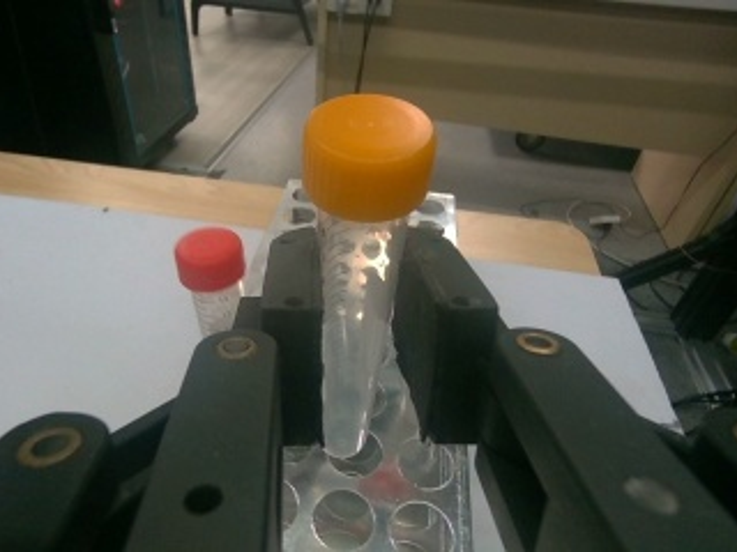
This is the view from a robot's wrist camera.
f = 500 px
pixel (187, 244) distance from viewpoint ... 15 centimetres
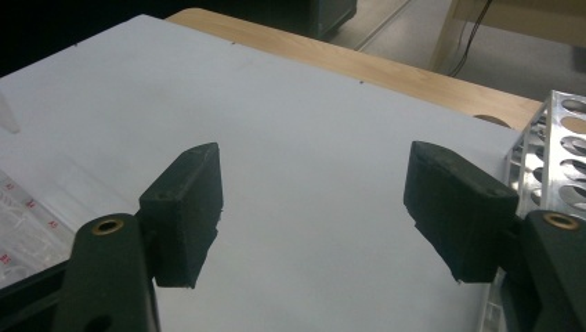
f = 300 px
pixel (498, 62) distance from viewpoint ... 166 centimetres
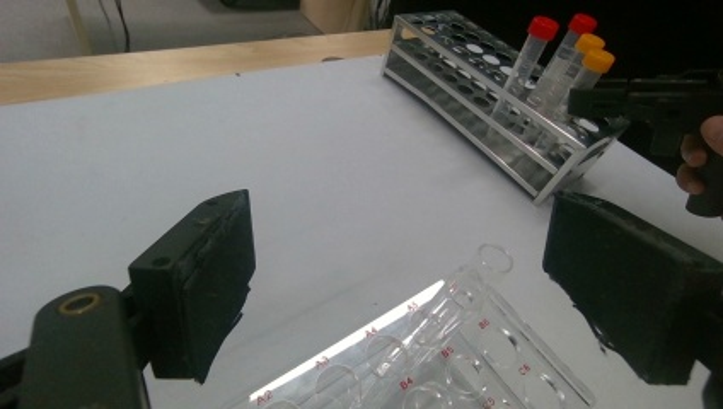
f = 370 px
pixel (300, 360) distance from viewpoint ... 21 centimetres
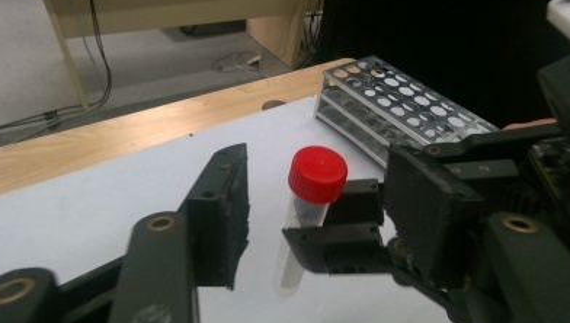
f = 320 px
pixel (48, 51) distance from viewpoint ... 180 centimetres
